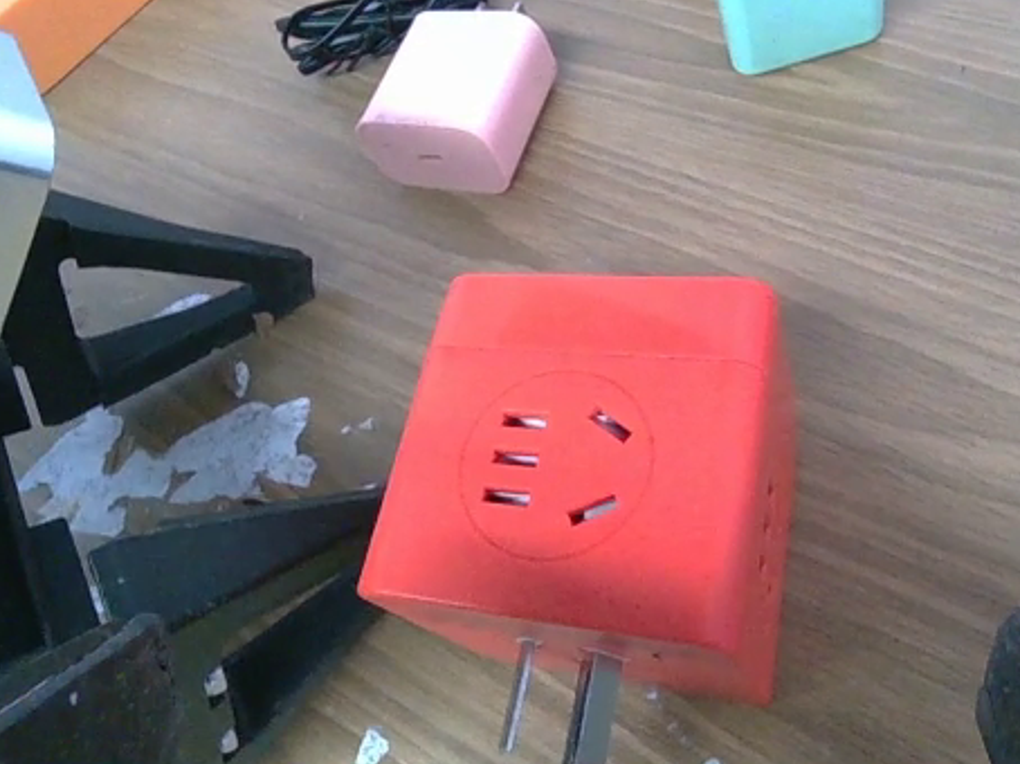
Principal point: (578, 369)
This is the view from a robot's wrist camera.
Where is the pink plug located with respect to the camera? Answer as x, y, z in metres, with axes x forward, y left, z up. 0.225, 0.032, 0.066
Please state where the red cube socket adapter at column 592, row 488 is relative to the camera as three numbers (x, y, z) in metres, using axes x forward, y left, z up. 0.131, -0.002, -0.018
